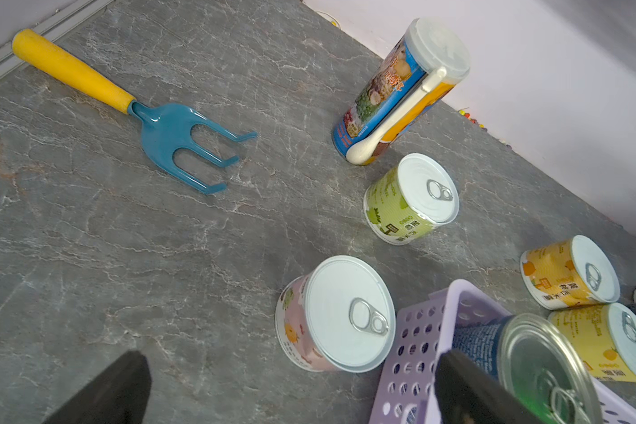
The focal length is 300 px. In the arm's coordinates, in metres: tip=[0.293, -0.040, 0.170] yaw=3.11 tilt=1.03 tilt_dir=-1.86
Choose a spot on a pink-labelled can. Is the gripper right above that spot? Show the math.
Pink-labelled can: pixel (337, 311)
Spot straight below the gripper: (203, 371)
Gap right in the picture ≈ 0.081 m
Gap up in the picture ≈ 0.035 m
Picture right, in the arm's axes = (cos(yaw), sin(yaw)) = (cos(3.11), sin(3.11)) = (-1.000, 0.032)
Picture up, in the arm's axes = (-sin(yaw), cos(yaw)) = (-0.032, -1.000)
Move = gap right × picture right + gap up × picture up = 0.081 × (-1.000, 0.032) + 0.035 × (-0.032, -1.000) = (-0.082, -0.032) m
New position = tip + move = (0.293, -0.040) + (-0.082, -0.032) = (0.211, -0.072) m
Distance to move = √((-0.082)² + (-0.032)²) = 0.088 m
Lined up (within 0.02 m)? 0.088 ≥ 0.02, so no
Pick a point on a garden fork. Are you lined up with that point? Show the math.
Garden fork: pixel (132, 107)
Spot straight below the gripper: (203, 371)
Gap right in the picture ≈ -0.092 m
Gap up in the picture ≈ 0.200 m
Picture right, in the arm's axes = (cos(yaw), sin(yaw)) = (cos(3.11), sin(3.11)) = (-1.000, 0.032)
Picture up, in the arm's axes = (-sin(yaw), cos(yaw)) = (-0.032, -1.000)
Move = gap right × picture right + gap up × picture up = -0.092 × (-1.000, 0.032) + 0.200 × (-0.032, -1.000) = (0.086, -0.203) m
New position = tip + move = (0.293, -0.040) + (0.086, -0.203) = (0.379, -0.243) m
Distance to move = √(0.086² + (-0.203)²) = 0.220 m
Lined up (within 0.02 m)? 0.220 ≥ 0.02, so no
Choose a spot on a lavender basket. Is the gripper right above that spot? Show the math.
Lavender basket: pixel (412, 350)
Spot straight below the gripper: (203, 371)
Gap right in the picture ≈ 0.166 m
Gap up in the picture ≈ 0.014 m
Picture right, in the arm's axes = (cos(yaw), sin(yaw)) = (cos(3.11), sin(3.11)) = (-1.000, 0.032)
Picture up, in the arm's axes = (-sin(yaw), cos(yaw)) = (-0.032, -1.000)
Move = gap right × picture right + gap up × picture up = 0.166 × (-1.000, 0.032) + 0.014 × (-0.032, -1.000) = (-0.166, -0.009) m
New position = tip + move = (0.293, -0.040) + (-0.166, -0.009) = (0.127, -0.049) m
Distance to move = √((-0.166)² + (-0.009)²) = 0.166 m
Lined up (within 0.02 m)? 0.166 ≥ 0.02, so no
